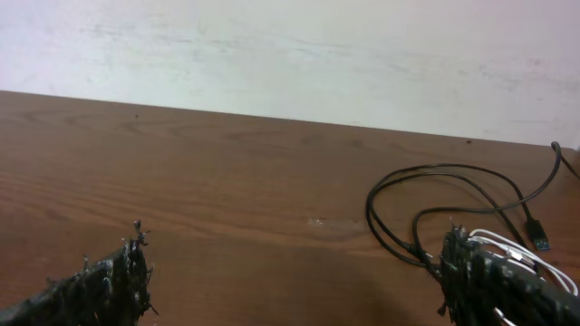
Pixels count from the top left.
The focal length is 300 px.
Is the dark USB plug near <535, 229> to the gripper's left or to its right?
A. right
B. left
A.

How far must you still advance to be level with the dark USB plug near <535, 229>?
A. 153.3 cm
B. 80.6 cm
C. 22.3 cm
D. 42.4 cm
C.

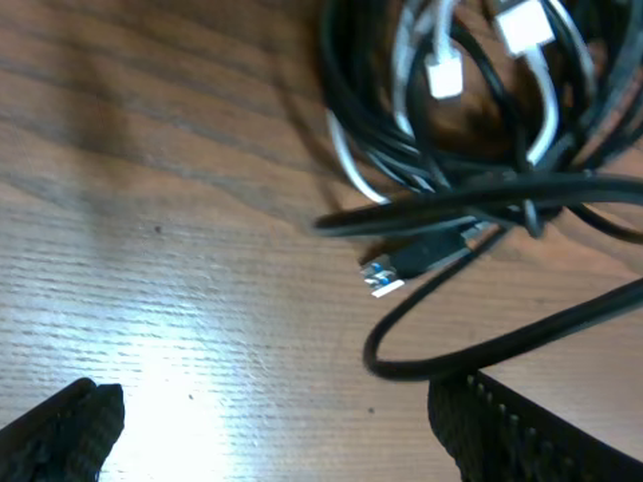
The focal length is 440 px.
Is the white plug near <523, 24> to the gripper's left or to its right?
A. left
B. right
B.

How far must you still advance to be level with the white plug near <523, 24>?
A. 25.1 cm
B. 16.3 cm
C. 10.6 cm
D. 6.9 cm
C.

